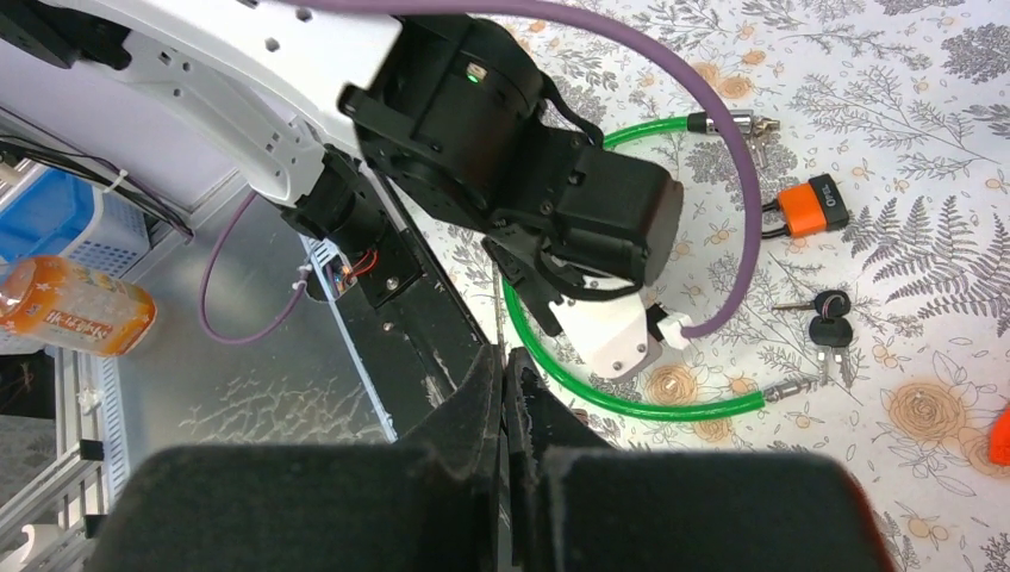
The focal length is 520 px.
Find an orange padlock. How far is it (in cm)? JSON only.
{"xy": [817, 205], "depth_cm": 41.5}
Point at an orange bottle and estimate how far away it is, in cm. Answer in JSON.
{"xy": [70, 319], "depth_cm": 64.0}
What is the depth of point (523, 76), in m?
0.23
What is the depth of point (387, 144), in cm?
22.3
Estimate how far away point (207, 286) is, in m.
0.71
